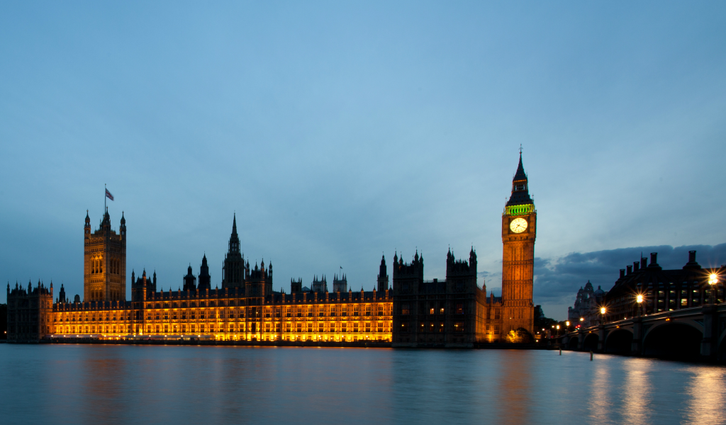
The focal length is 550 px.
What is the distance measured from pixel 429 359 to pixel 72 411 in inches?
2048

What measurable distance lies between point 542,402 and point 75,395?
27.1m

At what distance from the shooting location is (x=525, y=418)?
25.6 metres

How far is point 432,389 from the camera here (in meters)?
36.6

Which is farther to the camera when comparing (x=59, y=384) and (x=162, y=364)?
(x=162, y=364)

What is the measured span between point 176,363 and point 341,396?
34353 millimetres

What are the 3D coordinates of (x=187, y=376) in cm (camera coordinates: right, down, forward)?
(-1419, 1327, 4466)

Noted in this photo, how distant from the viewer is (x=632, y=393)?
34.7 metres

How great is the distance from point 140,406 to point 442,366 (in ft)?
120

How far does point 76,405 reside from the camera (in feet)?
94.3

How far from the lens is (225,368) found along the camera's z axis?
53.1 meters

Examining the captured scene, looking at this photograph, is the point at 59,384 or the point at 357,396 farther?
the point at 59,384

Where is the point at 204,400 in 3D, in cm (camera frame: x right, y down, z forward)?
(-876, 1041, 3053)

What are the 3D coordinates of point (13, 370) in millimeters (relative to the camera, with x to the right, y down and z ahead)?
(-33532, 15149, 53031)

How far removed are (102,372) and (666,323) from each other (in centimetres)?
6001

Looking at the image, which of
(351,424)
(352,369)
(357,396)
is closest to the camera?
(351,424)

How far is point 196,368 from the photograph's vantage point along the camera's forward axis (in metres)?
53.1

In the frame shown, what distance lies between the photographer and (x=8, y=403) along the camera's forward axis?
30125 millimetres

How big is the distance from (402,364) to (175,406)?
36.7 metres

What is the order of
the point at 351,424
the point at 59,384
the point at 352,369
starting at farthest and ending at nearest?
the point at 352,369 → the point at 59,384 → the point at 351,424

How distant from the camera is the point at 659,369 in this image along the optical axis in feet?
178

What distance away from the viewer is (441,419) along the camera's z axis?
2519 cm

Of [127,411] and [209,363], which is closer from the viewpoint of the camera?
[127,411]
